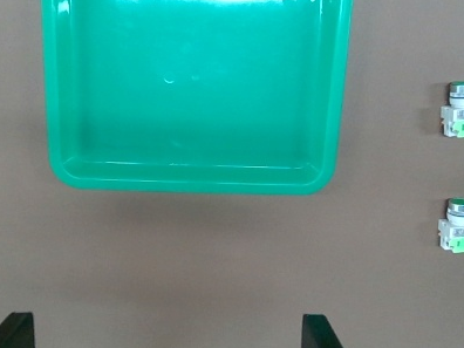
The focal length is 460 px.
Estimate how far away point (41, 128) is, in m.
0.55
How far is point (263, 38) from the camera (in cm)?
51.7
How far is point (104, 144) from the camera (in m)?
0.55
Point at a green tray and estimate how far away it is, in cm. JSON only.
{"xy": [196, 65], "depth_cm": 52.5}
